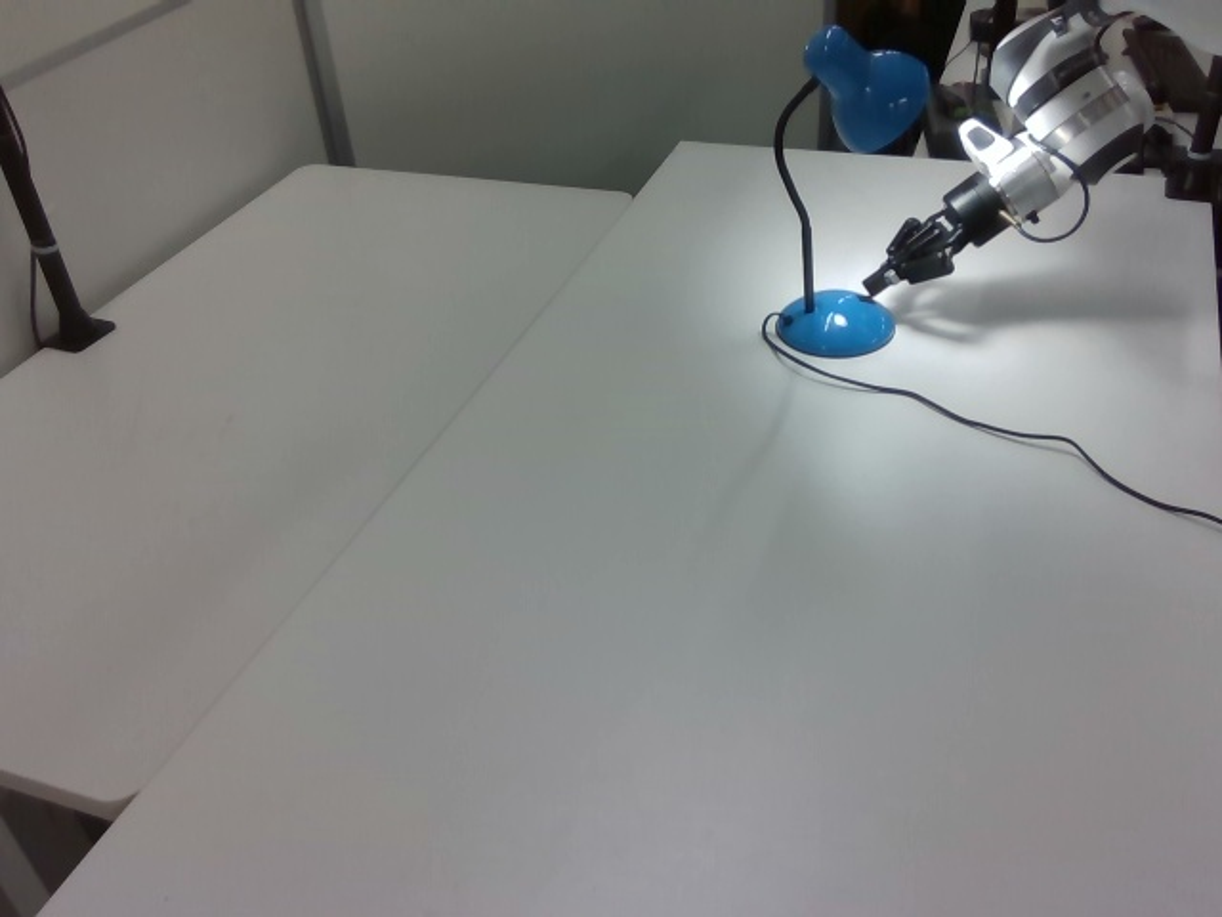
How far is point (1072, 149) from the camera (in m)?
1.210
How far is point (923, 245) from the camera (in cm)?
135.6
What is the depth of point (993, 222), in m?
1.328
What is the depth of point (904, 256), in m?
1.372
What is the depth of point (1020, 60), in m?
1.205
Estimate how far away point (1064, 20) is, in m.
1.153
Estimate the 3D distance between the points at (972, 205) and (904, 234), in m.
0.101
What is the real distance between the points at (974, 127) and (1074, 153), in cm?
15.3
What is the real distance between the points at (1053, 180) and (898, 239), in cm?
18.6
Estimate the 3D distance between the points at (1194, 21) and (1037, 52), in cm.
18.5
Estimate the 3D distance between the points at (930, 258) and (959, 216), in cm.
5.7
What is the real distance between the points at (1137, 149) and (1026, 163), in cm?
12.1
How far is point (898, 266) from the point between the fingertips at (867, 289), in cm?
4.7
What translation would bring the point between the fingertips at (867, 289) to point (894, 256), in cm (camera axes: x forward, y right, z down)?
-1.5, 2.9, -3.6
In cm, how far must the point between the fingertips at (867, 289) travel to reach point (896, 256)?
5.0
